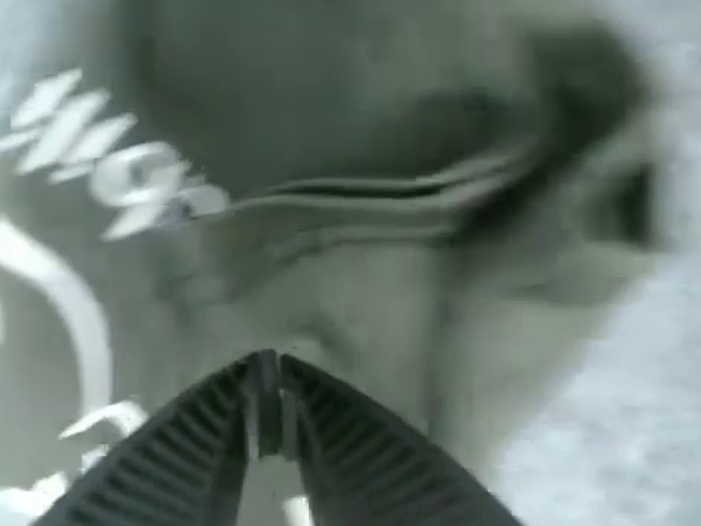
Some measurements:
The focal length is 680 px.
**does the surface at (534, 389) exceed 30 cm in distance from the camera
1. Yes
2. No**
2

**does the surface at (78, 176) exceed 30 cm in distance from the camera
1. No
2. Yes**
1

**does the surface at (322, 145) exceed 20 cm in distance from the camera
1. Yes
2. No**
2

